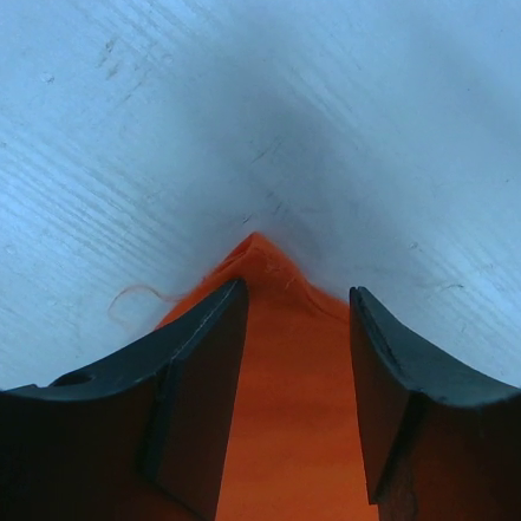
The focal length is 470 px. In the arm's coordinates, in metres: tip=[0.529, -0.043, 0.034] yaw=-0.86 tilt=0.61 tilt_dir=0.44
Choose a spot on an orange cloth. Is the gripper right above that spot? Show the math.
Orange cloth: pixel (294, 468)
Going straight down, the gripper lands at: (291, 282)
Offset right in the picture: about 0.001 m
Offset up in the picture: about -0.086 m
Picture right, in the arm's axes = (cos(yaw), sin(yaw)) = (cos(-0.86), sin(-0.86)) = (0.652, -0.758)
Picture up, in the arm's axes = (-sin(yaw), cos(yaw)) = (0.758, 0.652)
Move = offset right * picture right + offset up * picture up = 0.001 * (0.652, -0.758) + (-0.086) * (0.758, 0.652) = (-0.065, -0.057) m
Target = tip + move = (0.529, -0.043) + (-0.065, -0.057) = (0.464, -0.100) m
Distance to move = sqrt((-0.065)^2 + (-0.057)^2) = 0.086 m
Lined up (within 0.02 m)? 0.086 >= 0.02, so no
